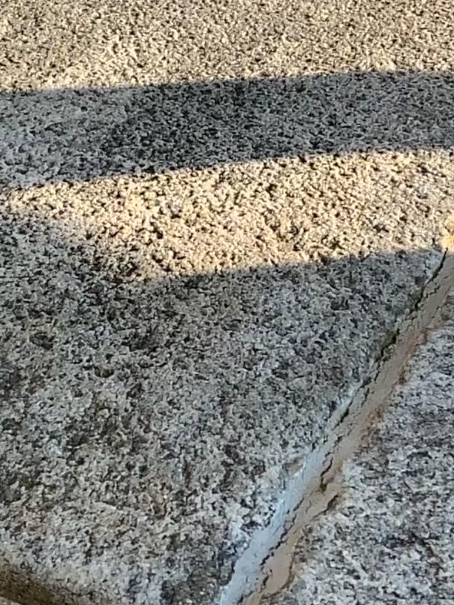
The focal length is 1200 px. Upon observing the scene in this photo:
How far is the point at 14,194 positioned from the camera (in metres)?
0.73

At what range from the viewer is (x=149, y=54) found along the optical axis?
898mm

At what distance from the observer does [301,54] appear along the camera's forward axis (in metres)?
0.89

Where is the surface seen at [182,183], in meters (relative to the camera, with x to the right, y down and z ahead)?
(-0.03, -0.07, 0.74)

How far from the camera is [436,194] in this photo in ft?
2.36

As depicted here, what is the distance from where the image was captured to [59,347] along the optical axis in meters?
0.61

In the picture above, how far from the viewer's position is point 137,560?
0.49 meters

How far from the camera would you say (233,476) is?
0.53 meters

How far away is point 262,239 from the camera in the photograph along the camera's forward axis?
680mm

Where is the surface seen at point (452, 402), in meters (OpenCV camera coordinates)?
(0.11, 0.05, 0.57)

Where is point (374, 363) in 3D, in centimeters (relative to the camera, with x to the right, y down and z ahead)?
(7, 3, 59)

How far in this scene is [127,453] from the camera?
545 mm
